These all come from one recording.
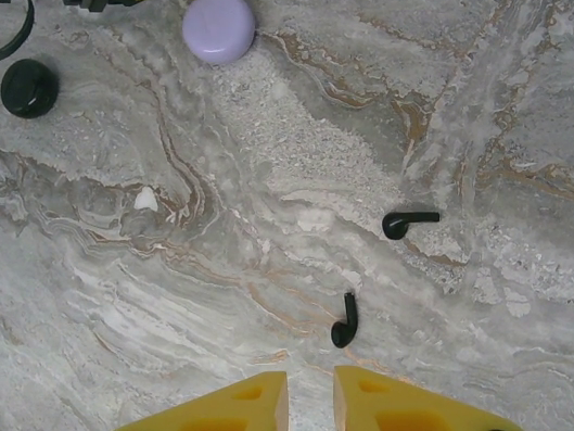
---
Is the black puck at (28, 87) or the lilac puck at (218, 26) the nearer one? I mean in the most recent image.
the lilac puck
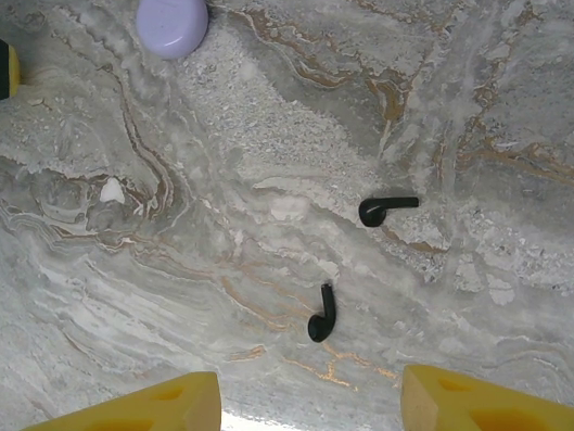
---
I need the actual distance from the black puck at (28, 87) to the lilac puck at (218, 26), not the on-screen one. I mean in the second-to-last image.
about 18 cm
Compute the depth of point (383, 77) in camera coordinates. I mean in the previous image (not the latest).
about 26 cm
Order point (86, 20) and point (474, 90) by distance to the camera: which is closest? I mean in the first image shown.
point (474, 90)
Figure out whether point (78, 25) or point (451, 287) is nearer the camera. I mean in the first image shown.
point (451, 287)
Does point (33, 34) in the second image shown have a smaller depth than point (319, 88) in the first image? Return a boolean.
false
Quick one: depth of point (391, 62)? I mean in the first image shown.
about 26 cm
